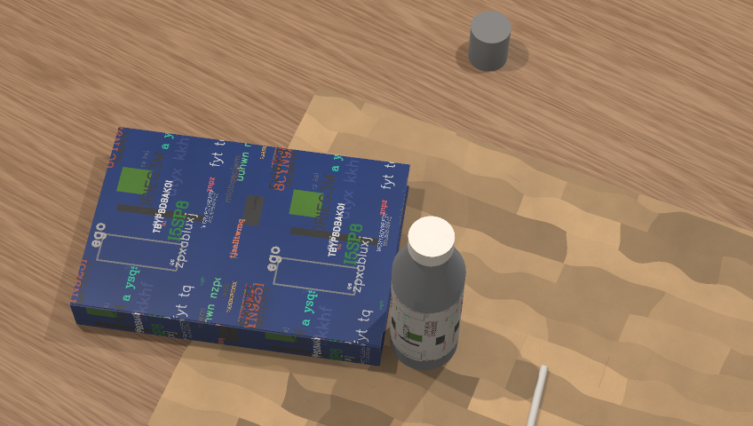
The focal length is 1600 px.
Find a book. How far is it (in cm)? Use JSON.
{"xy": [243, 246], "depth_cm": 115.8}
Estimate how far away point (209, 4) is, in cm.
131.0
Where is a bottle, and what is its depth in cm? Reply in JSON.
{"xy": [426, 295], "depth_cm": 105.0}
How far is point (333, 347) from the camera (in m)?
1.13
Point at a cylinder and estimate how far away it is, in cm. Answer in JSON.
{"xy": [489, 41], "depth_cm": 124.7}
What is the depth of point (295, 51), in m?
1.29
